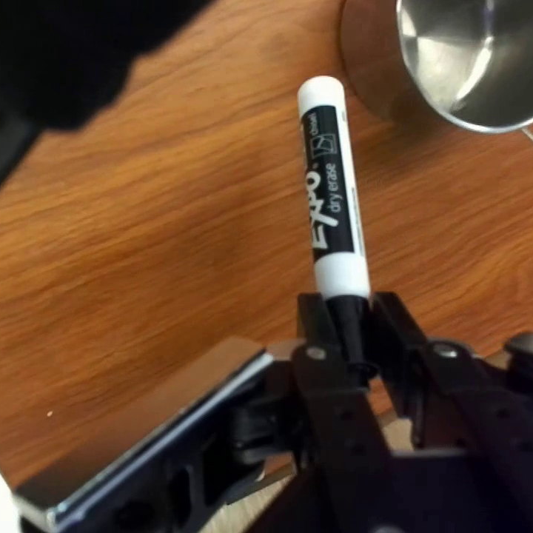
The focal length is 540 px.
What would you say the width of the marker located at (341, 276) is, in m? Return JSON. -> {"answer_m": 0.016}
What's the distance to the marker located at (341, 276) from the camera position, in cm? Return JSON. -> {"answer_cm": 16.4}
